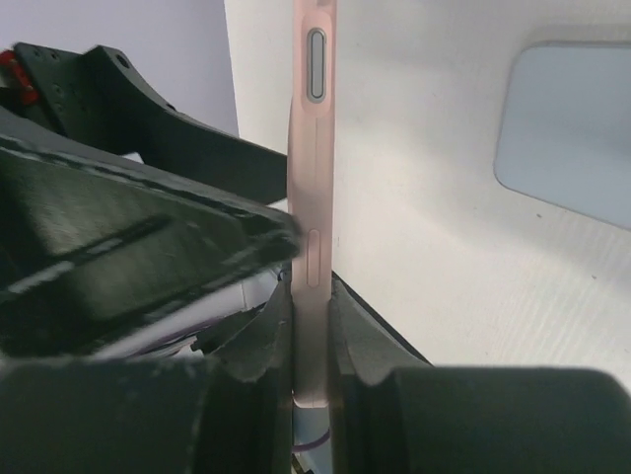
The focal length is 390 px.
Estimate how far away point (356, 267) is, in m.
0.384
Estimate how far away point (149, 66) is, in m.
0.513
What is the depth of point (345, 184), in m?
0.352
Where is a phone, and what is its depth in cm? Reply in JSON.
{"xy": [572, 128], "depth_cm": 17.1}
